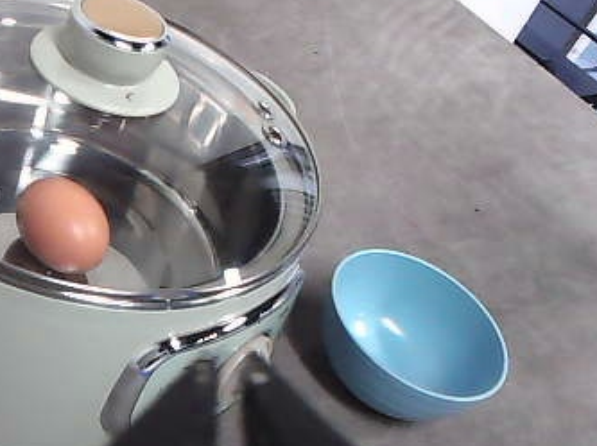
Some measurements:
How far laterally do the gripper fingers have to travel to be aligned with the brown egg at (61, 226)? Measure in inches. 3.3 inches left
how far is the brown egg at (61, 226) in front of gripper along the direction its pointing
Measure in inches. 10.4 inches
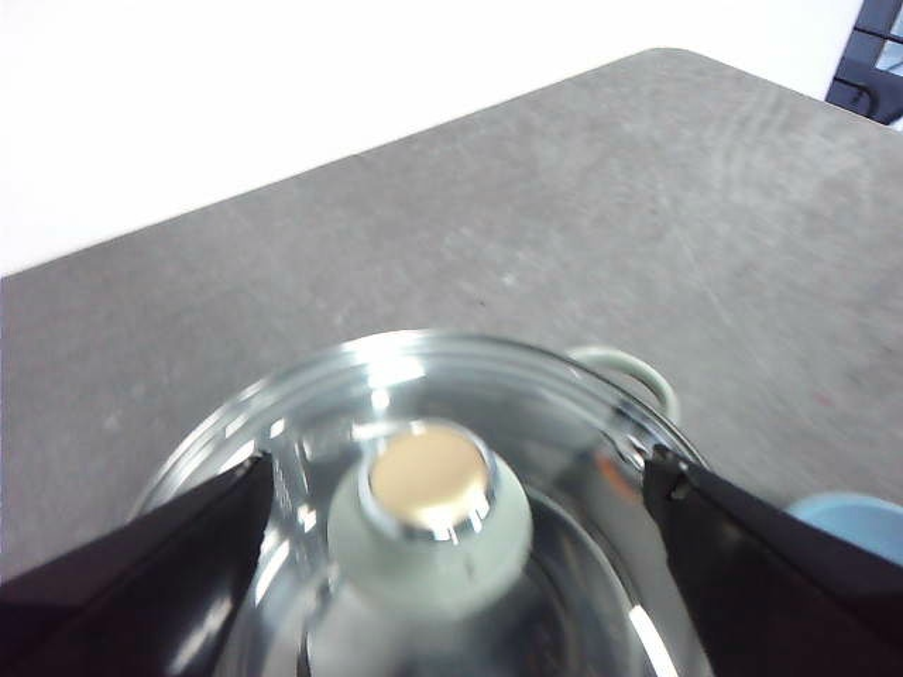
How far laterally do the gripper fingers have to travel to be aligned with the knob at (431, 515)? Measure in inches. 0.4 inches left
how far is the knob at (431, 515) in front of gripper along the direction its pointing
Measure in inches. 2.0 inches
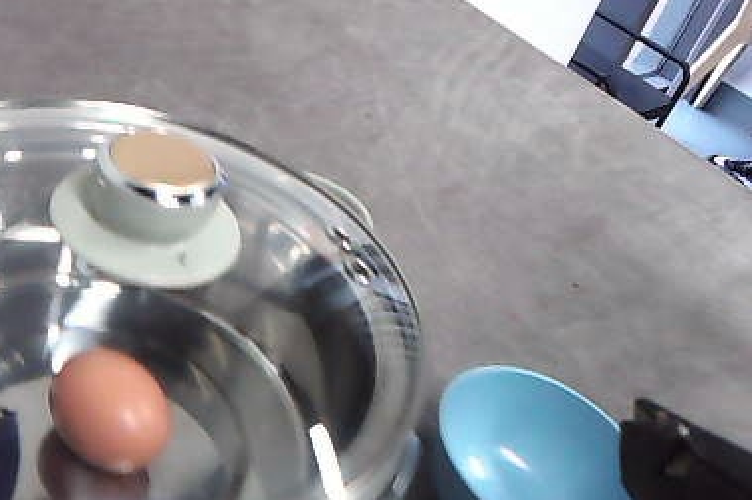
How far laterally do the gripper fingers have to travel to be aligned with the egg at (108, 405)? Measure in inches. 3.4 inches left
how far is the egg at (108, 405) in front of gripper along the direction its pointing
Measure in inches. 8.1 inches
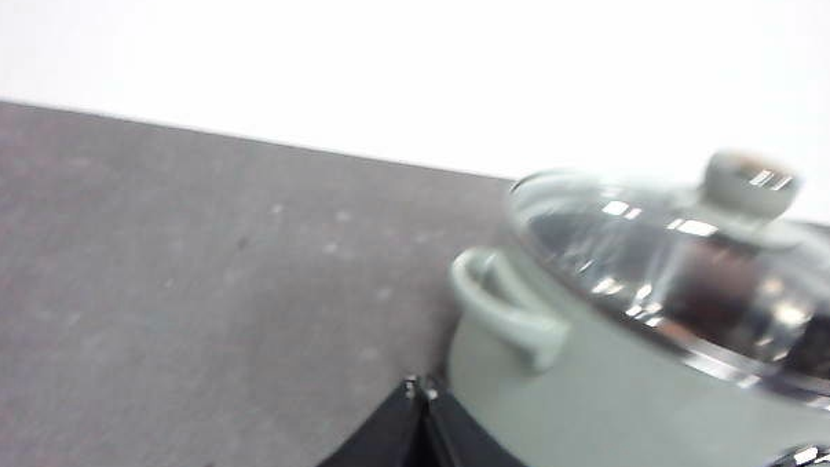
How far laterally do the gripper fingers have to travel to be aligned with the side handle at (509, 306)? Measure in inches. 1.7 inches right
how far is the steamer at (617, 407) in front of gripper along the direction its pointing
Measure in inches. 4.6 inches
